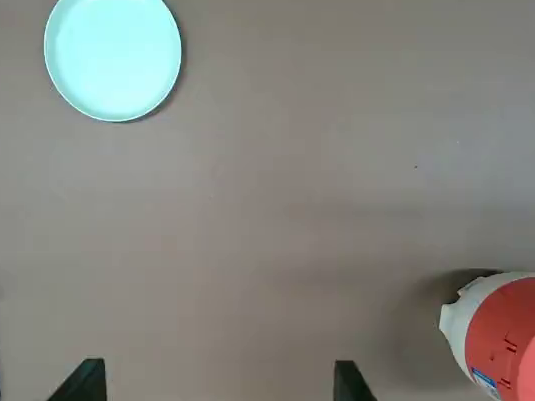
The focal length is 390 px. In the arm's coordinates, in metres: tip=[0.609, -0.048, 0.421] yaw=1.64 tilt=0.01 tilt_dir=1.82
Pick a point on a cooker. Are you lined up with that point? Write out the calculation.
Cooker: pixel (512, 346)
Going straight down, the gripper lands at: (237, 238)
Offset right in the picture: about 0.309 m
Offset up in the picture: about -0.104 m
Picture right, in the arm's axes = (cos(yaw), sin(yaw)) = (cos(1.64), sin(1.64)) = (-0.069, 0.998)
Picture up, in the arm's axes = (-sin(yaw), cos(yaw)) = (-0.998, -0.069)
Move = offset right * picture right + offset up * picture up = 0.309 * (-0.069, 0.998) + (-0.104) * (-0.998, -0.069) = (0.082, 0.316) m
Target = tip + move = (0.609, -0.048) + (0.082, 0.316) = (0.691, 0.268) m
Length of the move = sqrt(0.082^2 + 0.316^2) = 0.326 m
Lined up (within 0.02 m)? 0.326 >= 0.02, so no
